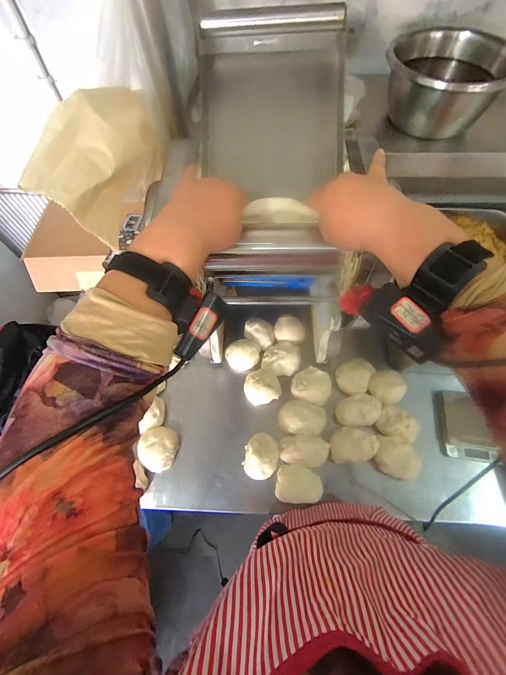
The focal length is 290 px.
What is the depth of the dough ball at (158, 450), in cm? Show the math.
Edges: (158, 426), (158, 473)
Real size ~ 8.8 cm
Size in pixels = 473 - 426 = 47 px
Distance from the camera = focal length * real size / size in pixels = 290 * 8.8 / 47 = 54.3 cm
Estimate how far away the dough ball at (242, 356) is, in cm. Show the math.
Edges: (224, 356), (260, 356)
Real size ~ 7.6 cm
Size in pixels = 260 - 224 = 36 px
Distance from the camera = focal length * real size / size in pixels = 290 * 7.6 / 36 = 61.2 cm
